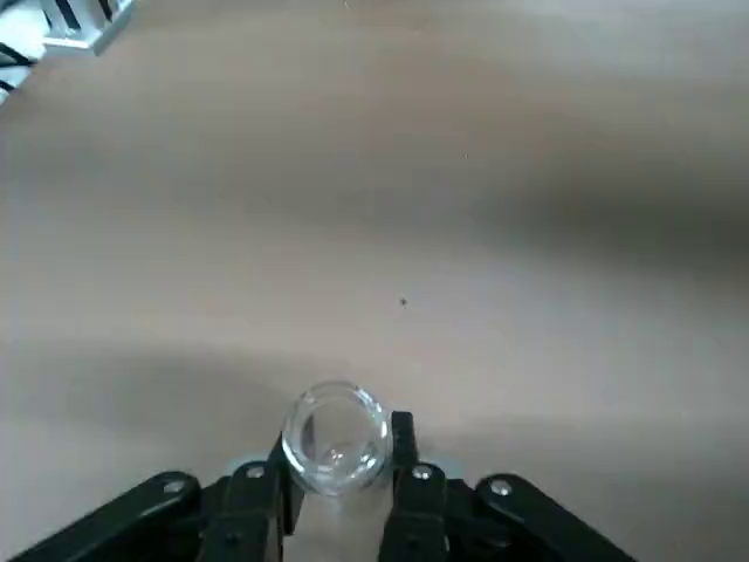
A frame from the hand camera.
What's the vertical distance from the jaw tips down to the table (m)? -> ~0.043 meters
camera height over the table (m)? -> ~0.201 meters
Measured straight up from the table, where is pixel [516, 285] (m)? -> ~0.000 meters
